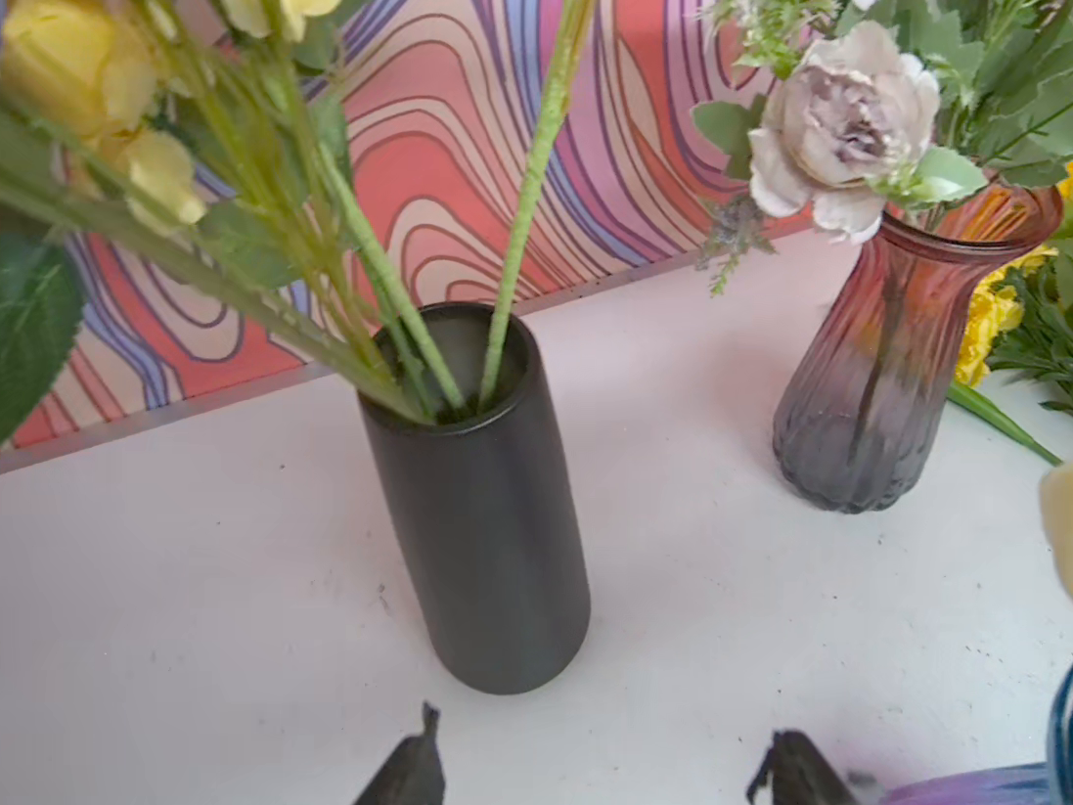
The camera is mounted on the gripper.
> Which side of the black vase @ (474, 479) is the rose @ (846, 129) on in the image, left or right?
right
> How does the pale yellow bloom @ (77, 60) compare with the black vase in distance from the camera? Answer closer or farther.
closer
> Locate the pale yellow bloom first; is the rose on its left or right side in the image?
right
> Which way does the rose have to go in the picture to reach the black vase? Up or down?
down
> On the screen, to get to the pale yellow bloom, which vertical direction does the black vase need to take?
up
